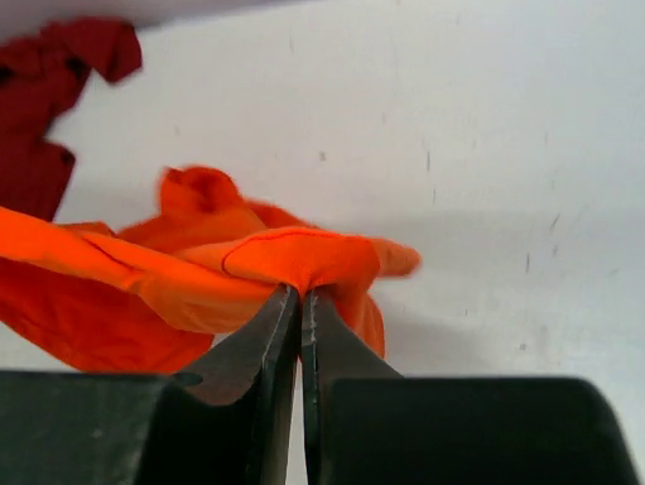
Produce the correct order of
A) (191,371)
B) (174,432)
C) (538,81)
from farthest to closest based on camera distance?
(538,81)
(191,371)
(174,432)

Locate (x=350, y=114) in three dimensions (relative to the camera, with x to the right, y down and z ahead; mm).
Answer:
(29, -136, 523)

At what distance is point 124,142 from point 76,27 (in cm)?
20.0

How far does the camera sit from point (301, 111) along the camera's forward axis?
1.800ft

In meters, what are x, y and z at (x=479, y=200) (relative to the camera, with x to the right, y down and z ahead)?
(0.141, -0.038, 0.443)

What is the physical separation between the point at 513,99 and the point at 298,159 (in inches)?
8.71

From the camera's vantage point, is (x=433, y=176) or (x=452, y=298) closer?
(x=452, y=298)

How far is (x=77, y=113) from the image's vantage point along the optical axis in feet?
2.28

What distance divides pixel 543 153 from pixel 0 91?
0.75 meters

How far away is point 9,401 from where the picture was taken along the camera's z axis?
0.03 meters

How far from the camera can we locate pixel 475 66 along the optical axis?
0.49 metres

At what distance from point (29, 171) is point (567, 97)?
2.202 feet

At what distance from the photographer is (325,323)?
106 millimetres

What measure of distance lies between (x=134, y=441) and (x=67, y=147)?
0.75m

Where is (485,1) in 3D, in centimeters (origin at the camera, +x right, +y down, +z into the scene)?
(16.9, -25.0, 50.6)

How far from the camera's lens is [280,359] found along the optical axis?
0.09 metres

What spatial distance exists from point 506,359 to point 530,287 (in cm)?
6.2

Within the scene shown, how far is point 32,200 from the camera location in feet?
2.16

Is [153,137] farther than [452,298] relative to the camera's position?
Yes

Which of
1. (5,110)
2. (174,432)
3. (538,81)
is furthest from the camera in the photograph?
(5,110)

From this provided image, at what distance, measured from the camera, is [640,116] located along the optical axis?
0.41m

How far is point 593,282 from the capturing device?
0.39m
